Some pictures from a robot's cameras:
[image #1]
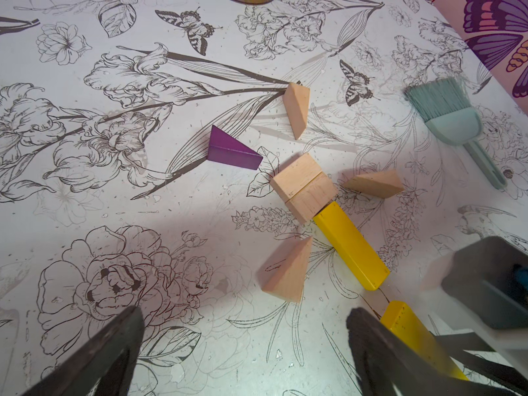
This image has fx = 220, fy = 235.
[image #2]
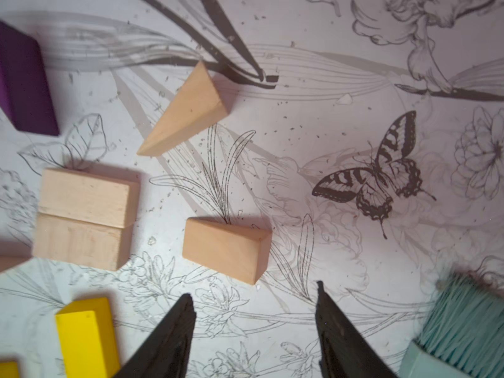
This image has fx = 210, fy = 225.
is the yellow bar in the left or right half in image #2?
left
